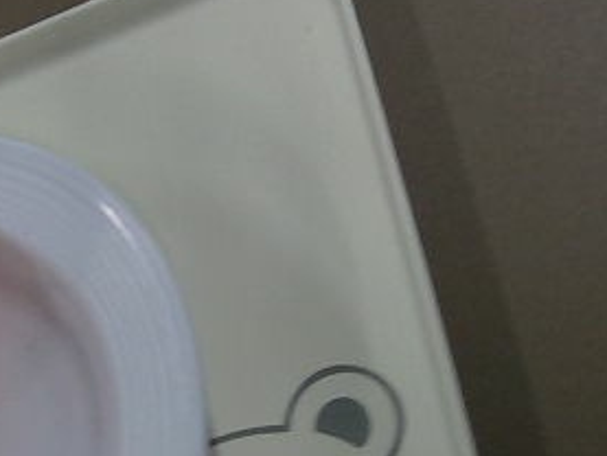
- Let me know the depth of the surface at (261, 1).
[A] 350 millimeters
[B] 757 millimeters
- [A]
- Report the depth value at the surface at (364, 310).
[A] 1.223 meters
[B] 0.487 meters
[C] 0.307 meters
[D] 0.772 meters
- [C]
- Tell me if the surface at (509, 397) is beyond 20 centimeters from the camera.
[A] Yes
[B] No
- [A]
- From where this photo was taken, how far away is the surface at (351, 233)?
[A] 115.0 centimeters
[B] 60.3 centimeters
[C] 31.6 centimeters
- [C]
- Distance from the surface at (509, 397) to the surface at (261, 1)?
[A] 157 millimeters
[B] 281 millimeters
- [A]
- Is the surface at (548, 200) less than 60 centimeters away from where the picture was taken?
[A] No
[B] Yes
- [B]
